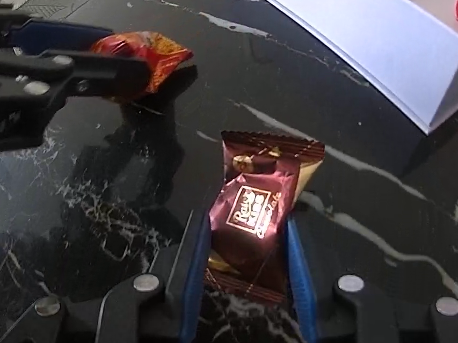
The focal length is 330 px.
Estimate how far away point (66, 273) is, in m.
0.126
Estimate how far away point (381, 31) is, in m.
0.149
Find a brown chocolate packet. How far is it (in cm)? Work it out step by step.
Pixel: (267, 169)
Edges: (248, 298), (274, 135)
Size in pixels = √((274 − 248)² + (298 − 135)²) = 165 px
Physical size ≈ 6.3 cm
Depth = focal length × physical size / size in pixels = 330 × 6.3 / 165 = 12.6 cm
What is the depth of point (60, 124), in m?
0.179
